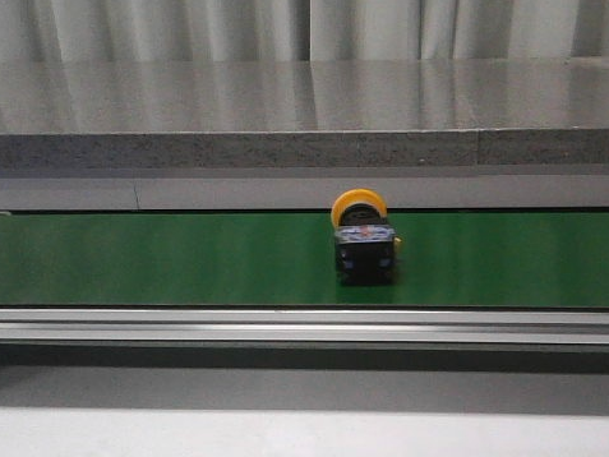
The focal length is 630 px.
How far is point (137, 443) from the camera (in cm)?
35.6
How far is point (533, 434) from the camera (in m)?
0.357
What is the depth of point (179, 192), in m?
0.697
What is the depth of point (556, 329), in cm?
35.8
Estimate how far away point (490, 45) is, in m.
1.243
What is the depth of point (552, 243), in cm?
43.2
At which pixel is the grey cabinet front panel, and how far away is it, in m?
(534, 192), 0.680 m
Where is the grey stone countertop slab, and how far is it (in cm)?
(234, 112), 128.8 cm
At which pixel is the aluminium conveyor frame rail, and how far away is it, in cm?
(92, 324), 37.4 cm
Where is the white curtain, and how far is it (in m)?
(17, 14), 1.257 m
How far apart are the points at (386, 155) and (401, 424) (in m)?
0.359
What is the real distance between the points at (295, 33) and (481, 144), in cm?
72.9
